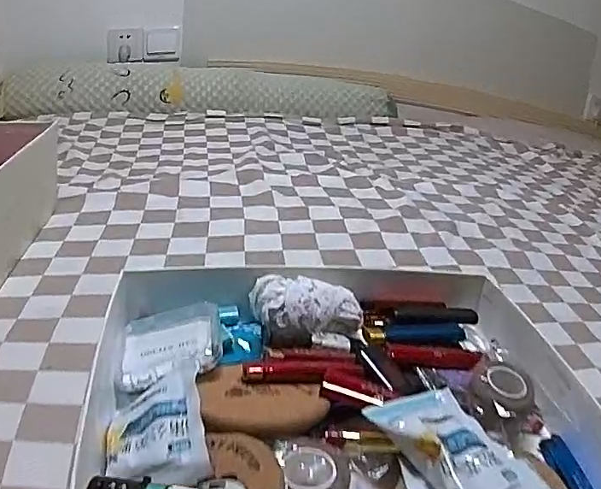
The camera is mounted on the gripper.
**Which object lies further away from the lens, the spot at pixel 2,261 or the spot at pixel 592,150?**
The spot at pixel 592,150.

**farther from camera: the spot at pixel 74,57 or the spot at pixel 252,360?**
The spot at pixel 74,57.

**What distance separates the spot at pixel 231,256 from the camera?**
53.0 cm.

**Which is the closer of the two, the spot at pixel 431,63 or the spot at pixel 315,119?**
The spot at pixel 315,119.

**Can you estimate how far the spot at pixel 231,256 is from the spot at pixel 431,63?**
103.3 cm.

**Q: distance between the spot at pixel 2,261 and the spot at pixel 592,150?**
147.9 cm.

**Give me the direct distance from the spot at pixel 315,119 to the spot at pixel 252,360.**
83.0 cm.

